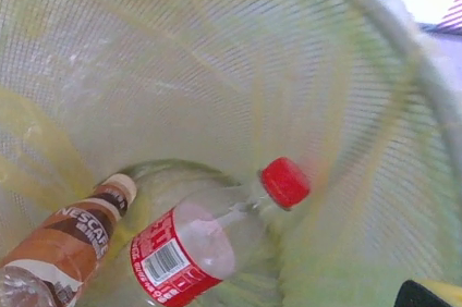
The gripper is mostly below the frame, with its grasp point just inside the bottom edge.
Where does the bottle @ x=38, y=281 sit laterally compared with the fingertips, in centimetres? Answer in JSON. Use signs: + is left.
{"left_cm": 9.2}
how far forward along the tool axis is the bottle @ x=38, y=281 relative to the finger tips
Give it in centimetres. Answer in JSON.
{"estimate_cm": 14.4}
